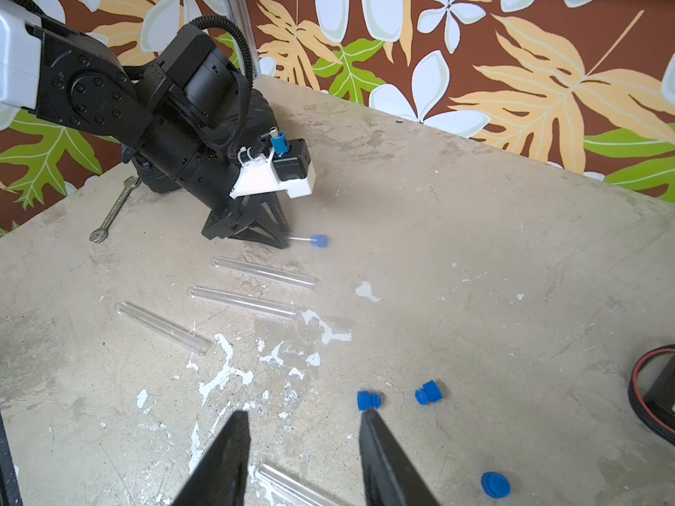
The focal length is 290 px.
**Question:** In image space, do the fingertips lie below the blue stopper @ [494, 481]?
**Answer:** no

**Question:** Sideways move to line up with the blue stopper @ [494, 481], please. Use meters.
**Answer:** 0.146 m to the right

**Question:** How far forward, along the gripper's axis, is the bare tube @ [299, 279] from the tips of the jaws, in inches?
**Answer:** 10.2 in

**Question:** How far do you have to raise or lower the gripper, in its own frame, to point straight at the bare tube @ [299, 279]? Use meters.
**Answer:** 0.099 m down

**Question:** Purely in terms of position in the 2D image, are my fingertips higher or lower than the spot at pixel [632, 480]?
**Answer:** higher

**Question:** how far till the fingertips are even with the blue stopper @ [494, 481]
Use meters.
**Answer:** 0.069 m

